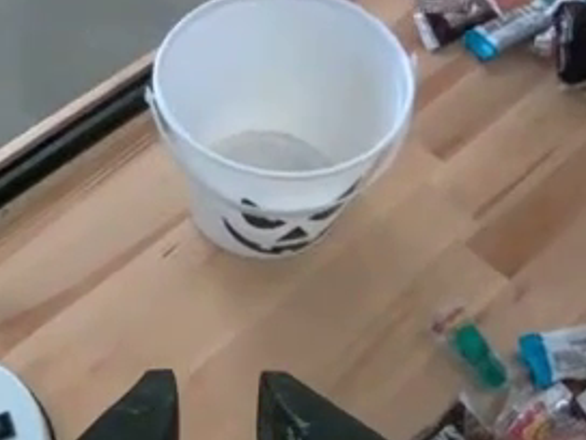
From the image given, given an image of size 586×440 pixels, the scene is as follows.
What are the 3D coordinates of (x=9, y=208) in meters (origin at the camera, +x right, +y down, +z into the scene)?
(-0.203, -0.010, 0.477)

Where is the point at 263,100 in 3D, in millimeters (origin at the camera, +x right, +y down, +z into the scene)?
(-23, -85, 516)

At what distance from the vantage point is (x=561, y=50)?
58.7 centimetres

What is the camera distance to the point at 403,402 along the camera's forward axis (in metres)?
0.438

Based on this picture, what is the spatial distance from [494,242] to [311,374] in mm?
164

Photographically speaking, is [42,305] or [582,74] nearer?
[42,305]

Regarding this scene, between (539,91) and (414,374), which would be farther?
(539,91)

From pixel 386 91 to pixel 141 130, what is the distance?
0.613 feet

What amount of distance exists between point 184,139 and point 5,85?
1512 millimetres

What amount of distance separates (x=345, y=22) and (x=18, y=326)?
0.285 m

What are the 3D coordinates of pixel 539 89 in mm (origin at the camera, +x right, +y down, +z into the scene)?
(186, -99, 596)

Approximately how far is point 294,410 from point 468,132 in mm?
500

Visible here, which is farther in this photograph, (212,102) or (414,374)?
(212,102)

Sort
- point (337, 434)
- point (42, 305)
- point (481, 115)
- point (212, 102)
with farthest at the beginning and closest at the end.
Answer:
point (481, 115)
point (212, 102)
point (42, 305)
point (337, 434)

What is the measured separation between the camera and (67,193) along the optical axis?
19.29 inches

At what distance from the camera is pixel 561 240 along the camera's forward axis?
519mm

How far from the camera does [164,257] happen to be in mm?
471

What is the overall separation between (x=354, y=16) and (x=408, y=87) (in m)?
0.068

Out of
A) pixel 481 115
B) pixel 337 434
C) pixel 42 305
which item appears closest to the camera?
pixel 337 434

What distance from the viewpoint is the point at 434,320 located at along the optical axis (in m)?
0.472

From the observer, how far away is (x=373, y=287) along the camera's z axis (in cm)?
48.0

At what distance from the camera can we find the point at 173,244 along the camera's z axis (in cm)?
47.8

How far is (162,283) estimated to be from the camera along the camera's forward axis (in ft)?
1.511
